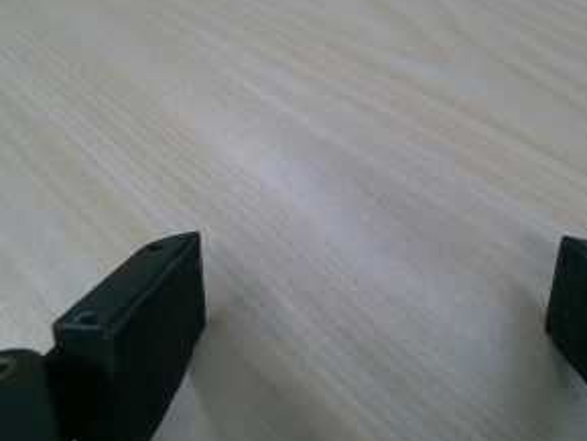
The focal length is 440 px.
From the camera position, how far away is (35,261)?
0.383 ft

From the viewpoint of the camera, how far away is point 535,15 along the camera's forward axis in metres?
0.151

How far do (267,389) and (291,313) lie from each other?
0.018 meters

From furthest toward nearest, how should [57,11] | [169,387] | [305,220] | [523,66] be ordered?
1. [57,11]
2. [523,66]
3. [305,220]
4. [169,387]

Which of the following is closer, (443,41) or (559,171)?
(559,171)

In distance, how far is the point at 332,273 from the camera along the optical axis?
0.109 meters

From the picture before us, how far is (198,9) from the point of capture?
0.532 ft

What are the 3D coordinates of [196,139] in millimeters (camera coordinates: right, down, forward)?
(-28, -24, 133)

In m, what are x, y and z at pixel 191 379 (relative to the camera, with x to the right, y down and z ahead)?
(-0.022, 0.035, 0.100)

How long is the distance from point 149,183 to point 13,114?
5.3 centimetres

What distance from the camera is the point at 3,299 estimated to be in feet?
0.369

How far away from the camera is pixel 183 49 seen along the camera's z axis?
0.498 ft

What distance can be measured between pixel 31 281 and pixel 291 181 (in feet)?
0.228

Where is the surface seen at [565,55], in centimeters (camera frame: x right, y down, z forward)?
(9.1, -5.5, 14.0)

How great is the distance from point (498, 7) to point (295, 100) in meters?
0.085

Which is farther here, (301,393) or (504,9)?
(504,9)

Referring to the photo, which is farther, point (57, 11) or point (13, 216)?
point (57, 11)

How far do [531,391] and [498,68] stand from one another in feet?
0.331

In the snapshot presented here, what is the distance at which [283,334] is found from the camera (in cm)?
10.3

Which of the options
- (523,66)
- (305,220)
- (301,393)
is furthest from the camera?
(523,66)

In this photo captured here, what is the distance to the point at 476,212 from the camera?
11.4 centimetres

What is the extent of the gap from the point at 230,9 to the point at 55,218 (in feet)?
0.308

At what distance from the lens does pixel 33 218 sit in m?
0.123
